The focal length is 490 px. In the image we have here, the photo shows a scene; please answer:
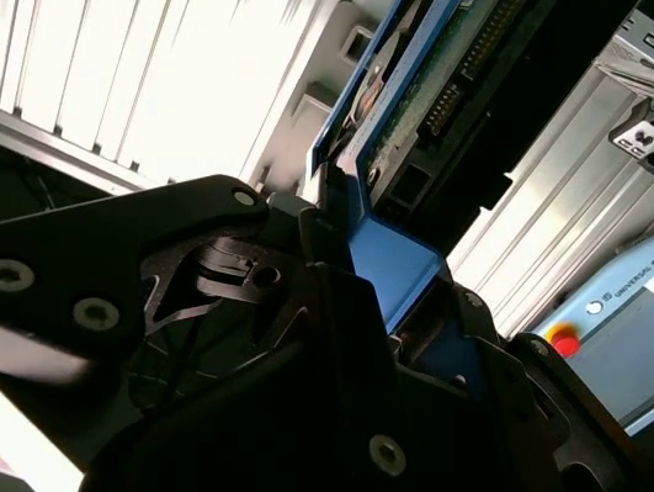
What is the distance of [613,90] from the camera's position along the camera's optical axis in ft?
1.50

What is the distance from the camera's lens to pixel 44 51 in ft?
1.48

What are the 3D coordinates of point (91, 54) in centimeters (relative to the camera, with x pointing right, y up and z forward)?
(-21.8, 17.7, 45.2)

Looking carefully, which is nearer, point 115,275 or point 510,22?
point 115,275

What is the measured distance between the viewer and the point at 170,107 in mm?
474

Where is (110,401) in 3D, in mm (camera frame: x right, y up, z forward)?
(-31, -22, 69)

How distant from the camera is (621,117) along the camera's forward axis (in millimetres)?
469

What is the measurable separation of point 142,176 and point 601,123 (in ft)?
1.52

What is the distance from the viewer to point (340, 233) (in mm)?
121

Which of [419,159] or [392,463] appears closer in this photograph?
[392,463]

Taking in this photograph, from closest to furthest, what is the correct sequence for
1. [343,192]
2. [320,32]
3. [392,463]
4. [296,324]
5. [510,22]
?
[392,463] → [296,324] → [510,22] → [343,192] → [320,32]

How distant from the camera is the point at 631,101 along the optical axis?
0.46 m

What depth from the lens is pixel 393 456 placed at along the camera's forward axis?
0.224 ft

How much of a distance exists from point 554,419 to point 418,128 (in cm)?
7.8

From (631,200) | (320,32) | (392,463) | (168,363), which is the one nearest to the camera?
(392,463)

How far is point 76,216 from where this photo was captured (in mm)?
83

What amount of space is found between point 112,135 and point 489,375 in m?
0.48

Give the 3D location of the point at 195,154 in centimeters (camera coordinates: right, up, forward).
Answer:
(-13.3, 9.2, 49.6)

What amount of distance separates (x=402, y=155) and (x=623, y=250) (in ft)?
1.59

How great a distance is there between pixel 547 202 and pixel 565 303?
118mm

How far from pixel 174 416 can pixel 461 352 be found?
6.5cm

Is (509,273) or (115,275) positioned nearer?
(115,275)

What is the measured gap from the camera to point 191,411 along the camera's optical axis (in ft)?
0.22
